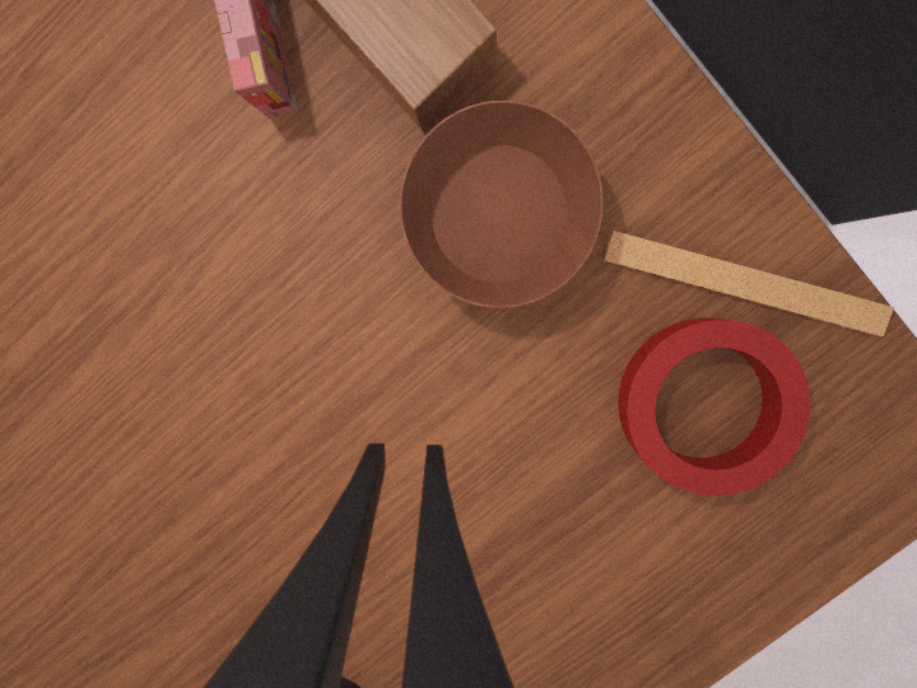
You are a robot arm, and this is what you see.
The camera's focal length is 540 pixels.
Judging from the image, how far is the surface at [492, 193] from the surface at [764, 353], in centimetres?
19.2
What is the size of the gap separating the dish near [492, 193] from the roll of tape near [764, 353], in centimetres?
7.0
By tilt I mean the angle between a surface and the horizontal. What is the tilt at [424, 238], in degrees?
65
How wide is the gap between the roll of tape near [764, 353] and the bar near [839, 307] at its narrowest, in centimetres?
1.5
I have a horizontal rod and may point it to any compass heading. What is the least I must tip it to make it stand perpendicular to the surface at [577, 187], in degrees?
25
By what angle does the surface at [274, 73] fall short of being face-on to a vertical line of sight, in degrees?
90
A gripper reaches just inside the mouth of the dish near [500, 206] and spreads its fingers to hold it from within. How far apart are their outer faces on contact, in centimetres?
11.2
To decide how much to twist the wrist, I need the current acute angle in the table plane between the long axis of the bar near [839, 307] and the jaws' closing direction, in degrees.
14
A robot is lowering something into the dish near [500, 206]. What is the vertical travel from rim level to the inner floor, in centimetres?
3.6
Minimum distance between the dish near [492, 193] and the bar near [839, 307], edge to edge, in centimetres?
2.5
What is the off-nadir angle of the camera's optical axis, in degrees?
7
